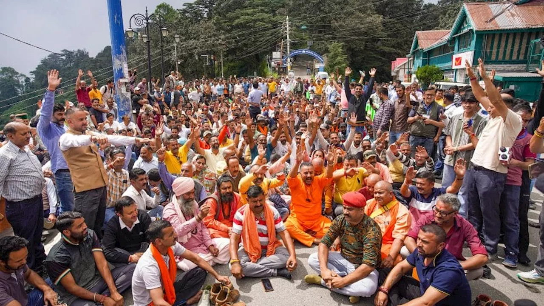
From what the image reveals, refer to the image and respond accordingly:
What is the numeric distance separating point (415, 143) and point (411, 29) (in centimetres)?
4297

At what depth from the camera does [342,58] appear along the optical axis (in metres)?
34.7

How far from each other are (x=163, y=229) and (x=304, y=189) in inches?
89.4

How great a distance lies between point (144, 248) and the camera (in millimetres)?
4121

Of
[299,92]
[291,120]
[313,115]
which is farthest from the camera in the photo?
[299,92]

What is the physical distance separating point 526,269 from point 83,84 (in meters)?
10.1

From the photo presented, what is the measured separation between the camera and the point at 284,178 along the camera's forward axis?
5023 millimetres

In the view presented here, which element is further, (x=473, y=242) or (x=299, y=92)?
(x=299, y=92)

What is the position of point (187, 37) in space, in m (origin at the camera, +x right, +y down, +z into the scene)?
(-9.52, -12.98, 36.88)

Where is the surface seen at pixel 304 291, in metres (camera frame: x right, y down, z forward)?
(0.36, 1.56, 3.71)

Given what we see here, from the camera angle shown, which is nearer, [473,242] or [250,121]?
[473,242]

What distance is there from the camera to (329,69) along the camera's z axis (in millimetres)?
35094

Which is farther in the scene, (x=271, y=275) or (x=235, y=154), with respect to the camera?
(x=235, y=154)

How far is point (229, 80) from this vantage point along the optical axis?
21.0 m

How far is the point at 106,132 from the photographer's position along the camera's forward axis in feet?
25.1

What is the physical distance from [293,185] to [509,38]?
20.4m

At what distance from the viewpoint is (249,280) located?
3984 mm

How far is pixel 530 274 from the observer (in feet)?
11.9

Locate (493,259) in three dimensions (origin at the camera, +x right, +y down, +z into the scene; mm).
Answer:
(2716, 1307, 4023)

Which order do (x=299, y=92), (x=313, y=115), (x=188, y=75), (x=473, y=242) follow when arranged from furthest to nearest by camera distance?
(x=188, y=75)
(x=299, y=92)
(x=313, y=115)
(x=473, y=242)

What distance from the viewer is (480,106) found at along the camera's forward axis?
4699 millimetres

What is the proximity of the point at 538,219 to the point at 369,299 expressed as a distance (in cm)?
368

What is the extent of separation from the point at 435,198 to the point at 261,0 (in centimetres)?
4687
